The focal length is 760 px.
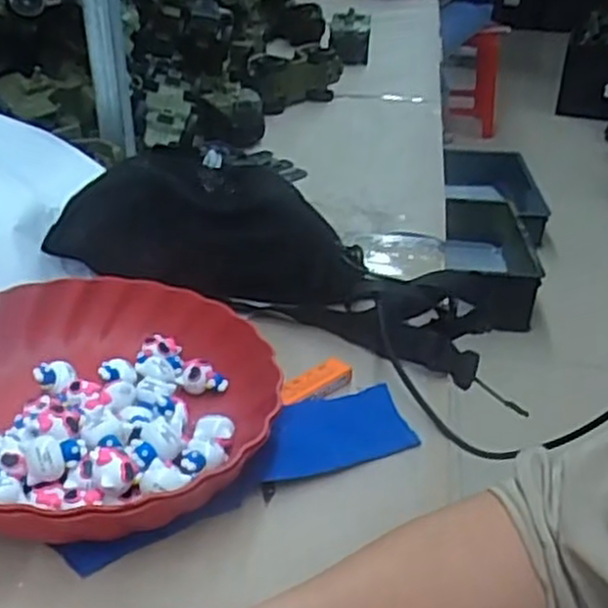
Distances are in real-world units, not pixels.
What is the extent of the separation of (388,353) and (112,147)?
0.388 meters

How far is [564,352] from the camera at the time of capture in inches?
84.32

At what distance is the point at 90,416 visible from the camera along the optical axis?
45.7cm

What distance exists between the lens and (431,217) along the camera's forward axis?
893mm

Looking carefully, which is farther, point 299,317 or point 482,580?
point 299,317

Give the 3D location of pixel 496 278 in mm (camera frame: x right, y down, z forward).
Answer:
(495, -64, 1984)

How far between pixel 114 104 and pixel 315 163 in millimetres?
317

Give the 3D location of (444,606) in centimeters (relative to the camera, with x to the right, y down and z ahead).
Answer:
(6.6, 14.3, 35.2)

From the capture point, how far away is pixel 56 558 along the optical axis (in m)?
0.413

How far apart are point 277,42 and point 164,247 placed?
46.78 inches

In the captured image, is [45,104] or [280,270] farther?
[45,104]

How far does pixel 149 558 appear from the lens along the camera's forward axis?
0.420m

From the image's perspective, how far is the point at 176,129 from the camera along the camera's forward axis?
100.2 cm

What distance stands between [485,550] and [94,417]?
24.2 centimetres

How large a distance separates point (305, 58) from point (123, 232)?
2.534ft

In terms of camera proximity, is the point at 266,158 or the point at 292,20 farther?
the point at 292,20

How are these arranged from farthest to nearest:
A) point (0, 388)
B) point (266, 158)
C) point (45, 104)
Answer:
point (266, 158)
point (45, 104)
point (0, 388)

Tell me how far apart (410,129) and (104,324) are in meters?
0.788

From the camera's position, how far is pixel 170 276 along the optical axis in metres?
0.650

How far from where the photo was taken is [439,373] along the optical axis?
1.950ft

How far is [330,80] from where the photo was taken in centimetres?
135.0

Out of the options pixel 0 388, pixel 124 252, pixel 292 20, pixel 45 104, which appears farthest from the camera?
pixel 292 20

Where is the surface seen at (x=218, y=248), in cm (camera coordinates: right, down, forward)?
(-7.2, -4.7, 64.2)
